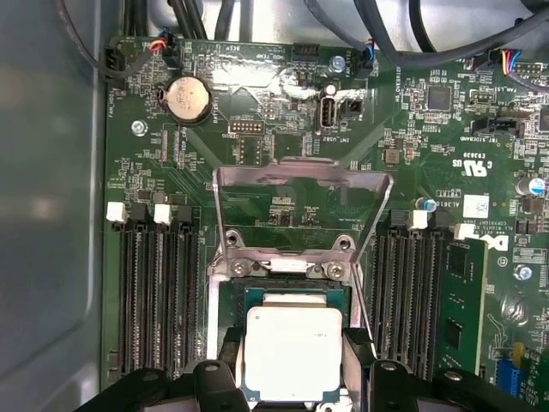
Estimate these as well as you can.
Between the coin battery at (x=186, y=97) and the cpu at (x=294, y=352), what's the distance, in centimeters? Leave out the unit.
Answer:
12.7
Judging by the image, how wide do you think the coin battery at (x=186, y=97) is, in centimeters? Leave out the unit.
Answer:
2.2
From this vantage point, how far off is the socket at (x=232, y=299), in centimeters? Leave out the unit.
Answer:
16.8
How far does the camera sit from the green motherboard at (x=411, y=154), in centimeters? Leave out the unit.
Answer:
16.8
